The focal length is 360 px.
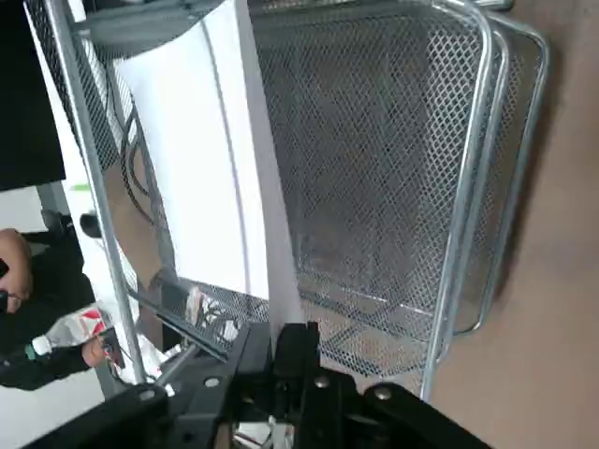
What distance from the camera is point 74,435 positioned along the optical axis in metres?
0.09

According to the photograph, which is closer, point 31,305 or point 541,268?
point 541,268

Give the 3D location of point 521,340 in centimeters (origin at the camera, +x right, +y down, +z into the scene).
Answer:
(21.0, 10.7, 34.4)

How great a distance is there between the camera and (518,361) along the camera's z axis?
352 mm

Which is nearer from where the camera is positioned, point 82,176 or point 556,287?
point 556,287

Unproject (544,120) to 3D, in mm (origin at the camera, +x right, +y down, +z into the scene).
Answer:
(189, -85, 280)

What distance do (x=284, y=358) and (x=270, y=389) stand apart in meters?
0.01

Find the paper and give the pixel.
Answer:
(201, 160)

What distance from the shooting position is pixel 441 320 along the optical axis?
0.22 metres

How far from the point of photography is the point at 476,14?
153 mm

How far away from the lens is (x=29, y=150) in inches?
21.32

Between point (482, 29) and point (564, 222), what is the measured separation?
211mm

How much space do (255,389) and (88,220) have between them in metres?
0.92

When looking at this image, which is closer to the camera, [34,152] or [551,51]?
[551,51]

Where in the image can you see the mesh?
[374,167]

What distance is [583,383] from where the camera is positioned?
1.058 feet

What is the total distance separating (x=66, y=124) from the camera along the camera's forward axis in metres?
0.78

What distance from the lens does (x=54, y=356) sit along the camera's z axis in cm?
144.5

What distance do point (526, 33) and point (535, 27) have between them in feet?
0.17
